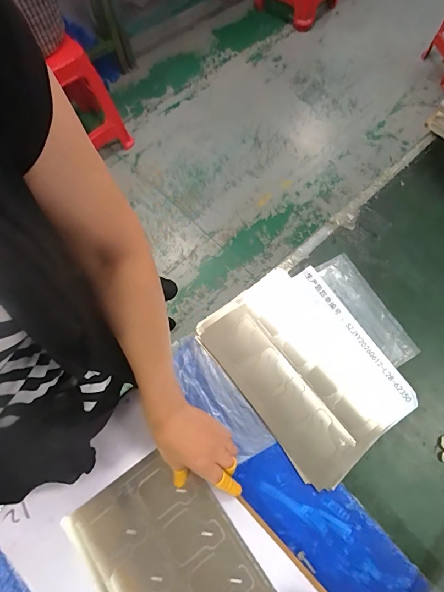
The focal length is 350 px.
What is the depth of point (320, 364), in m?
0.576
